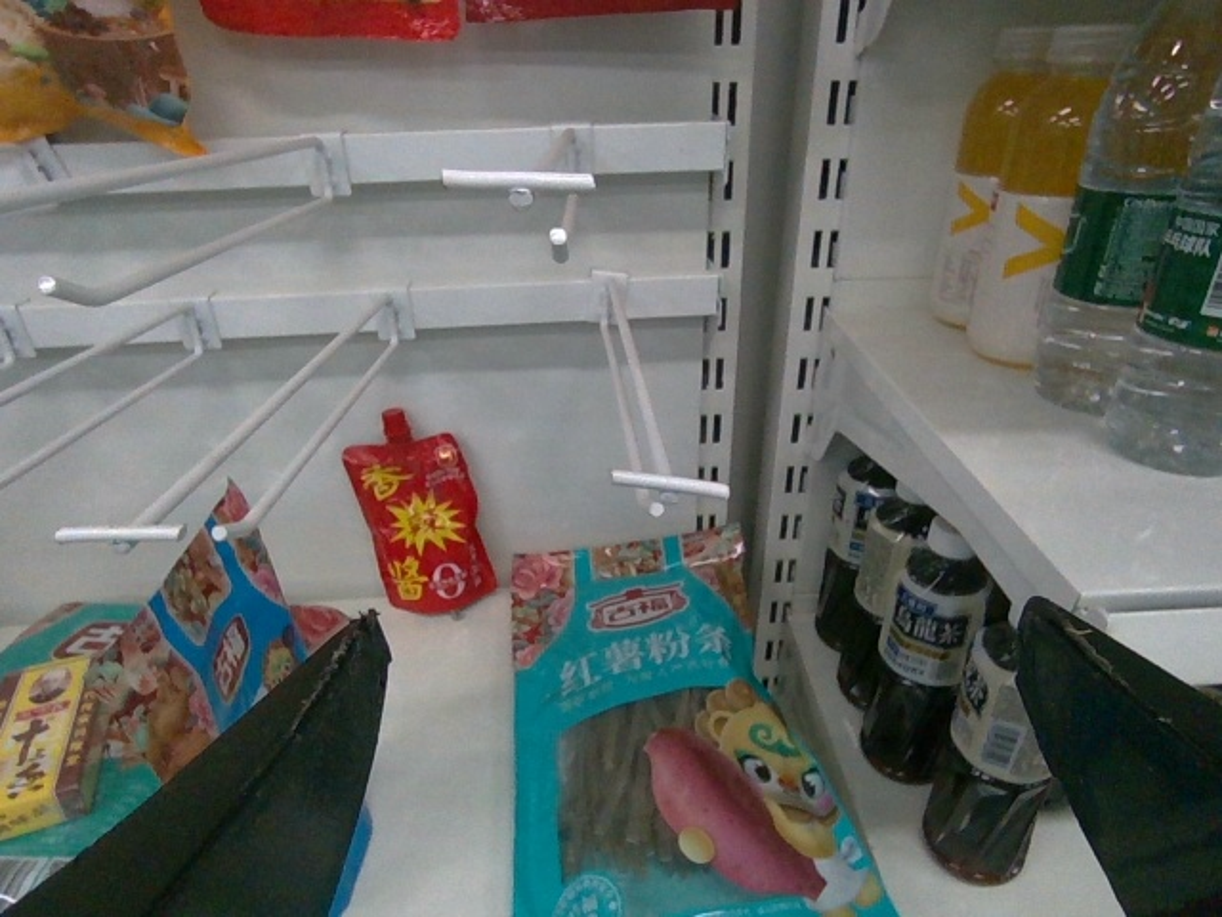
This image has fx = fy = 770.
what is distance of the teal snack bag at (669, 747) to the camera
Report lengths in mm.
465 mm
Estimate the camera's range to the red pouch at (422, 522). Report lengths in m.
0.618 m
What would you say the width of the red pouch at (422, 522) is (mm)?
89 mm
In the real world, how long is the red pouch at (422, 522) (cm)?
17.4 cm
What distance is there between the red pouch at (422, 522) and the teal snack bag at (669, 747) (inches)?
10.9 in
